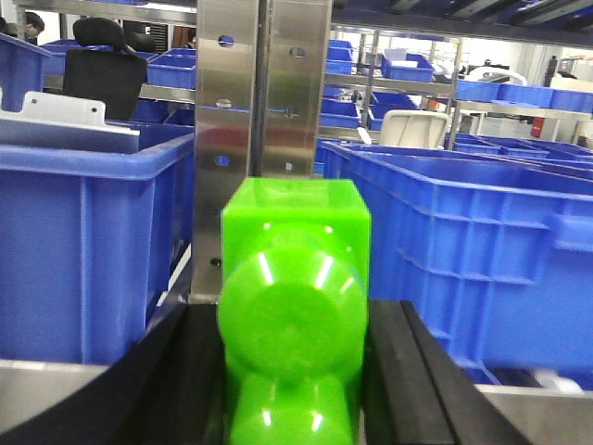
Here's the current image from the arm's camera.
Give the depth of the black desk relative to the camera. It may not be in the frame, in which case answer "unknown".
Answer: unknown
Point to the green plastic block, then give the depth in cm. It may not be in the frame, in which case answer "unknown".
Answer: x=296, y=251, 8.9 cm
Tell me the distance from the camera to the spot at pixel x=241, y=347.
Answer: 8.7 cm
